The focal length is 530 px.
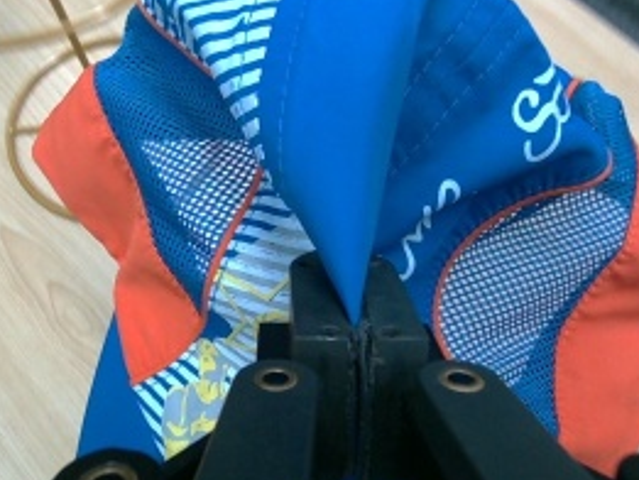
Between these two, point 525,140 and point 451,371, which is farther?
point 525,140

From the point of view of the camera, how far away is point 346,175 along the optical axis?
0.328ft

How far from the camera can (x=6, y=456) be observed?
30.0 cm

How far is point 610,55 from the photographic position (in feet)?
1.470

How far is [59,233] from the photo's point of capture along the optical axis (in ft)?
1.164

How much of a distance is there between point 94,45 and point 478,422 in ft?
1.434

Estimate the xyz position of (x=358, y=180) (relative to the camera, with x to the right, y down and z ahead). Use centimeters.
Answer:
(0.7, -1.1, 10.0)

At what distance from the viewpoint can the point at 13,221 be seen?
1.167ft

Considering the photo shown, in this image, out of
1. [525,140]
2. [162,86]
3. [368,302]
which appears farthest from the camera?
[162,86]

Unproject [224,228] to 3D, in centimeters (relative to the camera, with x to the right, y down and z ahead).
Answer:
(-2.4, -0.3, 13.2)

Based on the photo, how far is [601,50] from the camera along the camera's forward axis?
44.8cm

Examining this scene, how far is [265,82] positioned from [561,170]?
7.0 cm

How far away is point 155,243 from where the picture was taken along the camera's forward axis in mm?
141

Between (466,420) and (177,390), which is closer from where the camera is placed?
(466,420)

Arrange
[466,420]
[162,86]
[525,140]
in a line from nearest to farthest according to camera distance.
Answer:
[466,420] < [525,140] < [162,86]

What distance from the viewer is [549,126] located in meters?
0.115

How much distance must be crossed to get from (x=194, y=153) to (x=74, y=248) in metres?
0.257

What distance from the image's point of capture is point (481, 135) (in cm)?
11.8

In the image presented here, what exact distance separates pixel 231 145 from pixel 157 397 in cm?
6.9

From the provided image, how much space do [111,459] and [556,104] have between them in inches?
4.23

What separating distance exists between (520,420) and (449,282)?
7.3 centimetres

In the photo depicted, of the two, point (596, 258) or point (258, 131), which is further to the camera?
point (596, 258)

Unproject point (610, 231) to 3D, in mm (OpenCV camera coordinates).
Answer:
(69, -2, 130)
